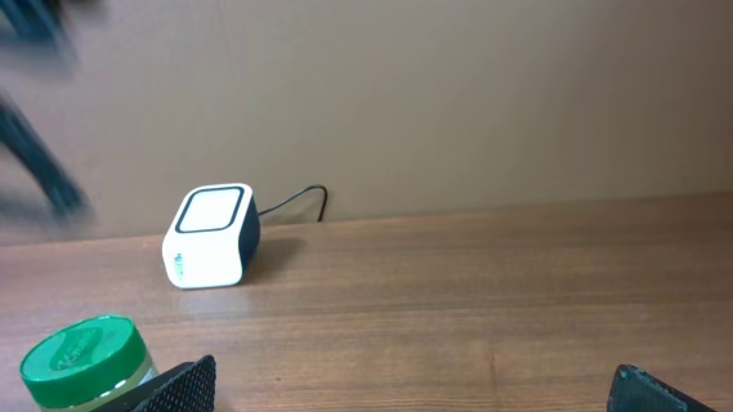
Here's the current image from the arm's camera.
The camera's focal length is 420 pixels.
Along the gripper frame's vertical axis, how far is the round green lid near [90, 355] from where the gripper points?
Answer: 11.3 centimeters down
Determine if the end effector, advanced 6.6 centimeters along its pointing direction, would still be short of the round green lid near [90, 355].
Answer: Yes
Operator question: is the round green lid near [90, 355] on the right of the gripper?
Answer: No
